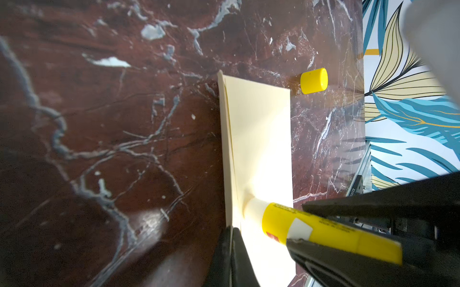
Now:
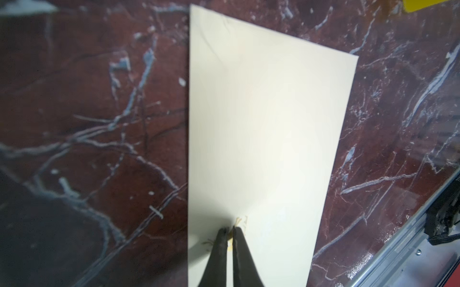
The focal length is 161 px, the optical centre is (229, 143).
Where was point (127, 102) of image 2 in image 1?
[159, 125]
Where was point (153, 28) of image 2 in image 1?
[181, 84]
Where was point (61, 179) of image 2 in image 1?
[100, 180]
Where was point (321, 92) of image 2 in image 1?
[268, 132]
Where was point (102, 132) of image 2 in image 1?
[139, 145]
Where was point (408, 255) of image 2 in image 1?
hidden
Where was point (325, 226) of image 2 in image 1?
hidden
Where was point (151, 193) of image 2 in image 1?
[163, 197]
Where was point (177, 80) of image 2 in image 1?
[190, 115]
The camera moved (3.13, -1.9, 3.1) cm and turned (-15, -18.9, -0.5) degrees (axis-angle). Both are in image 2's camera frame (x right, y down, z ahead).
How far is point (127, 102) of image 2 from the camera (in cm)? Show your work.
In image 1: (159, 125)
Lens distortion: small
Without the rotation = (159, 125) rotated by (15, 18.9, 0.5) degrees = (214, 83)
Shift in x = 214 − 127 = 87 px
Pixels from centre = 214 − 229 = -15 px
Depth = (focal length × move right − pixels from centre × move ahead) ÷ shift = (161 × 3.13 − (-15) × 3.1) ÷ 87 = (503.93 − (-46.5)) ÷ 87 = 550.43 ÷ 87 = 6.3 cm
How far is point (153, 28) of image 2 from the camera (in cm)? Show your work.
In image 1: (181, 84)
Lens distortion: small, but non-square pixels can throw off triangulation
Estimated depth ≈ 6.0 cm
